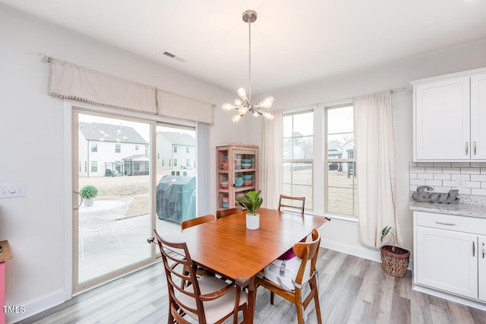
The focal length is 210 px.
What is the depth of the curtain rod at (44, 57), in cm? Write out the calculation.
Opposite edges: (38, 54), (53, 60)
Actual size: about 15.9 cm
Size in the image = sqrt((53 - 38)^2 + (60 - 54)^2) = 16 px
Distance = focal length * actual size / size in the image = 210 * 15.9 / 16 = 208.7 cm
